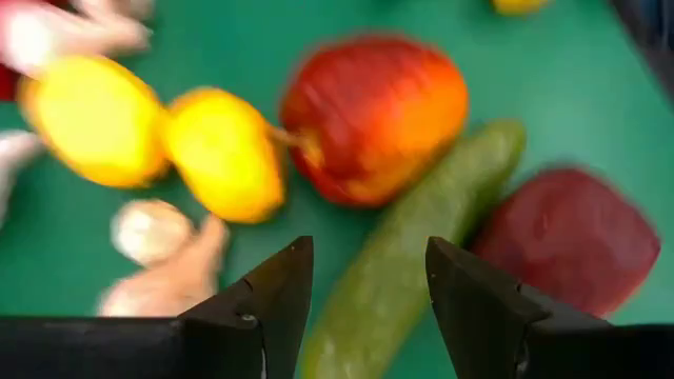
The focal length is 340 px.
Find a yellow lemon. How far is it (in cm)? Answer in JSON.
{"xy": [218, 145], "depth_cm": 14.6}
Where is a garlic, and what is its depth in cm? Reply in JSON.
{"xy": [151, 227], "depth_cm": 14.7}
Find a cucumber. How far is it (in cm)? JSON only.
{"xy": [377, 301], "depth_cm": 13.6}
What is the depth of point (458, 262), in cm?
8.3
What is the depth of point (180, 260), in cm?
14.7
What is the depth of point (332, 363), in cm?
13.1
